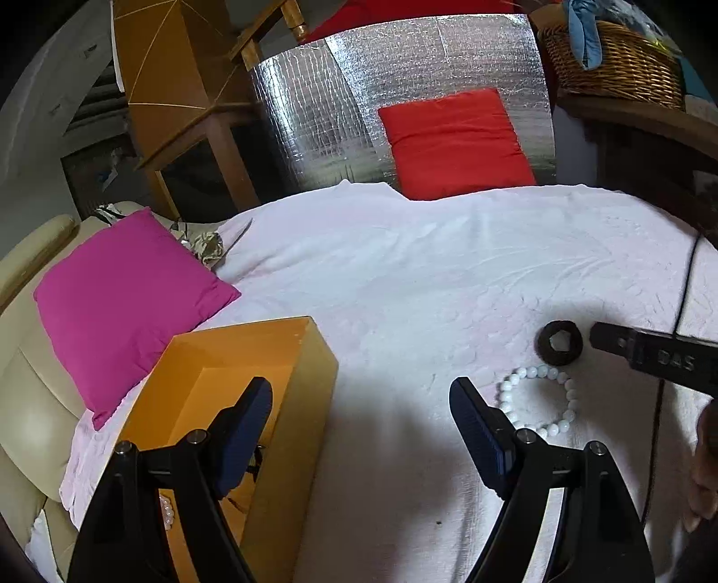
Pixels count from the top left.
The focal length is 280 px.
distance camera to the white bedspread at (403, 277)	35 centimeters.
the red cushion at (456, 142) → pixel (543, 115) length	41 centimeters.
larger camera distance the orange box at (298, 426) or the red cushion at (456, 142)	The red cushion.
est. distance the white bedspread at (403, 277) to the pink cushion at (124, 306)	46 centimeters.
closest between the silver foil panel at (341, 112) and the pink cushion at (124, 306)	The pink cushion.
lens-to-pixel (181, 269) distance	44 centimeters.
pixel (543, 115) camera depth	61 centimeters.
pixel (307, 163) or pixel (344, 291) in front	Pixel (344, 291).
